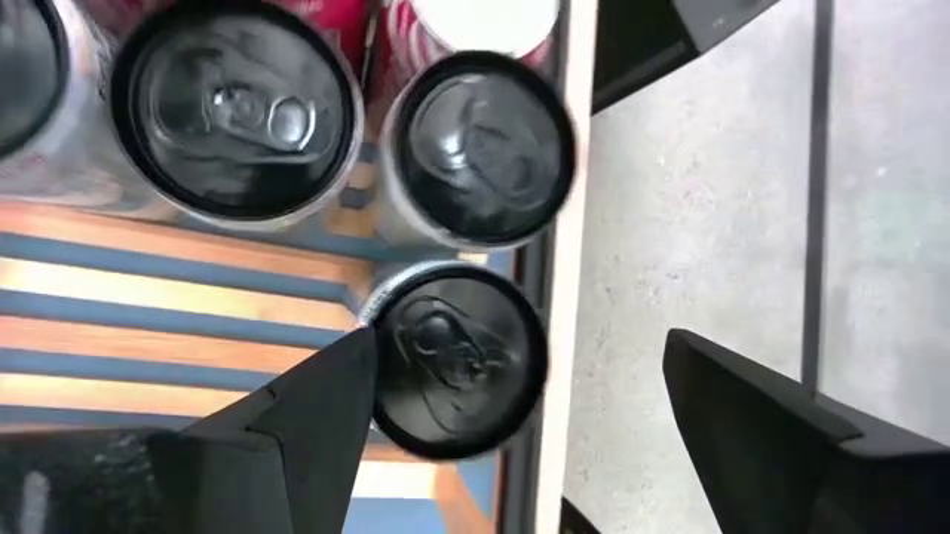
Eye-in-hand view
> If the silver can @ (64, 163) slides right in the image, does the sideways gap between it and the black-topped can @ (477, 135) get smaller?
(A) no
(B) yes
(B) yes
> An arrow in the image starts at the silver can @ (64, 163) and ends at the black-topped can @ (477, 135). Ignoring vertical movement, which way does it point, left or right?
(A) left
(B) right
(B) right
